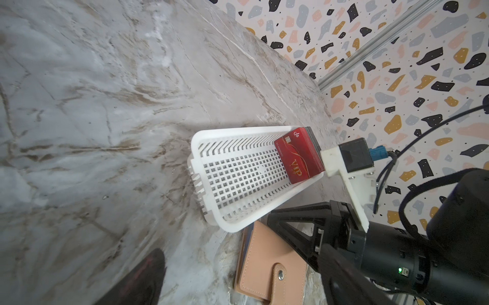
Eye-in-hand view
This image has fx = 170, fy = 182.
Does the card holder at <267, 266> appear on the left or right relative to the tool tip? Right
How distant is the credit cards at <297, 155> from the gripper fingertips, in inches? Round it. 10 inches
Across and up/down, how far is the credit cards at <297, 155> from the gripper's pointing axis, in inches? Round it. 4 inches to the right, then 2 inches down
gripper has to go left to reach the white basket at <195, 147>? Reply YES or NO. YES
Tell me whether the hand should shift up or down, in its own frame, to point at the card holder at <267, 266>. Down
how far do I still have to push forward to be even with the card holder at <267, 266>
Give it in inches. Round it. 3 inches
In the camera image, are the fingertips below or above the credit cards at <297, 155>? Below
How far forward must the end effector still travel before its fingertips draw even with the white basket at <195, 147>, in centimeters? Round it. 9 centimeters
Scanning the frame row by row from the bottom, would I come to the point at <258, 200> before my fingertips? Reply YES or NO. NO
